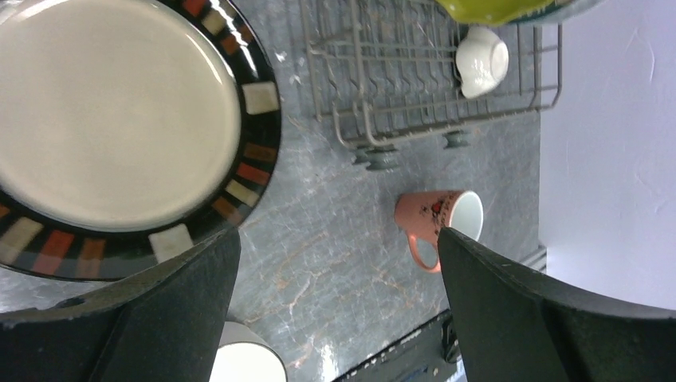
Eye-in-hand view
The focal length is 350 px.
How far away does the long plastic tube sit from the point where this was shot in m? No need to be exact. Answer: Not visible
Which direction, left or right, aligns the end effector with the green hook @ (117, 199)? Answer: Not in this picture
Locate the salmon-pink mug and estimate the distance from the camera (m). Answer: (434, 219), 0.37 m
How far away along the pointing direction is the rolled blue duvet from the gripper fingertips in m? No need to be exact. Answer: Not in frame
